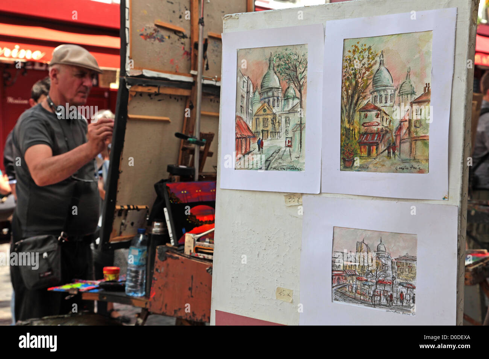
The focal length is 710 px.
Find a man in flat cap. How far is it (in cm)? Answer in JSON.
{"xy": [59, 179], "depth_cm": 299.3}
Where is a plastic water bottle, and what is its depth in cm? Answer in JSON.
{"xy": [137, 265], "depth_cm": 268.4}
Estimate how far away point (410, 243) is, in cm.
207.7
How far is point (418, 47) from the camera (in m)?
2.062
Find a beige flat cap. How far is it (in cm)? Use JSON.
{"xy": [74, 57], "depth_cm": 311.6}
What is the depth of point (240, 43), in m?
2.259
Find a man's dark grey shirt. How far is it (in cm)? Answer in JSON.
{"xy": [59, 194], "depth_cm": 309.5}
